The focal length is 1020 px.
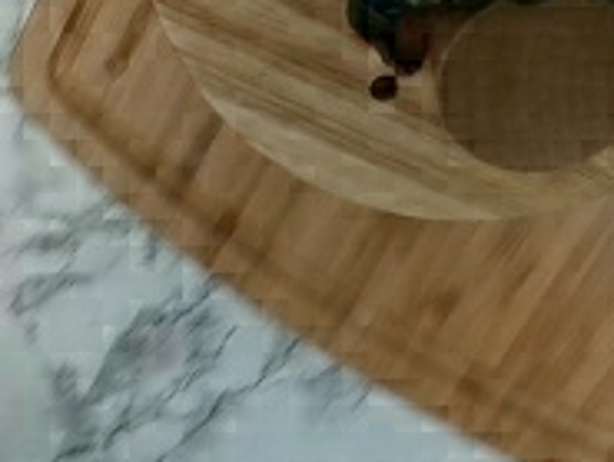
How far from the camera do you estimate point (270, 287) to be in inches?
14.09

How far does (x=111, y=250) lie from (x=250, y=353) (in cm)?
6.8

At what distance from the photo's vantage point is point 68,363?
1.330 feet

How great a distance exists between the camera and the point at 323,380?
1.224 ft

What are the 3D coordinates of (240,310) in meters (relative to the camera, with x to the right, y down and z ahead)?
(-0.025, 0.030, 0.381)

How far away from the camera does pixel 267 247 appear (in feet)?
1.170

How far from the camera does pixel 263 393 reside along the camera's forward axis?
381 millimetres

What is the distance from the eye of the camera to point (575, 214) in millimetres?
322

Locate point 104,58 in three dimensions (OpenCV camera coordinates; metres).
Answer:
(-0.073, -0.062, 0.370)

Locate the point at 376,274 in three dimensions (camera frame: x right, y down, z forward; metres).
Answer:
(0.024, 0.015, 0.345)

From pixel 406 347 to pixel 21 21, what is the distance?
193 mm

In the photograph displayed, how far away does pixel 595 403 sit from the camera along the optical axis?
1.069 ft

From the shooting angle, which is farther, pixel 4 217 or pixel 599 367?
pixel 4 217

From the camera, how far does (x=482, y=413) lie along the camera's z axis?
0.337 m

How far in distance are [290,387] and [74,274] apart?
0.096 m

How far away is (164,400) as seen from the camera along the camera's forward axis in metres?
0.394

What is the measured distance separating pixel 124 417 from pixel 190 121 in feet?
0.399

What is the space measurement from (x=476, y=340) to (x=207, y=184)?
0.108m

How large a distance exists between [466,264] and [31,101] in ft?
0.561
